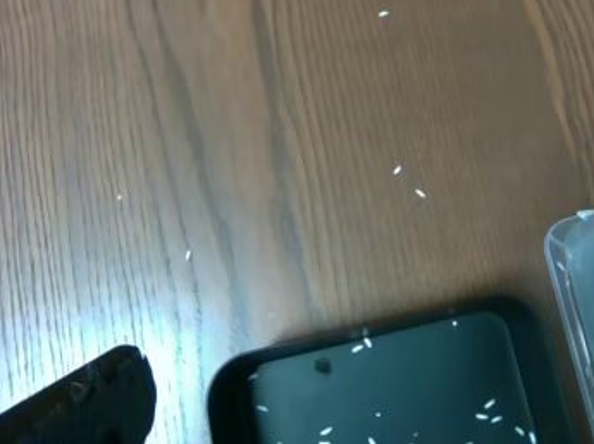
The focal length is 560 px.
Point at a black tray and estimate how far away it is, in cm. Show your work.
Position in the image: (388, 388)
Edge pixels: (209, 391), (558, 391)
Apparent size = 558 − 209 = 349 px
True size ≈ 20.6 cm
Distance from the camera = focal length × true size / apparent size = 560 × 20.6 / 349 = 33.1 cm
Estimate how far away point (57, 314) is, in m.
0.33
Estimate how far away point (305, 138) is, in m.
0.36
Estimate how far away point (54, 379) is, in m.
0.32
